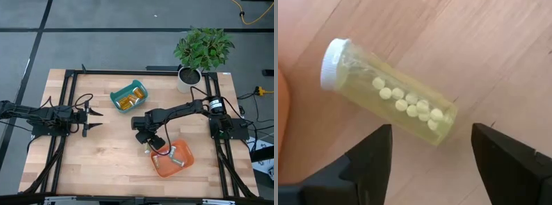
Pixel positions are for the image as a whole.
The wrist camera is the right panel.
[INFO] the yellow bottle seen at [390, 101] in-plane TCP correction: 22 millimeters left / 16 millimeters up
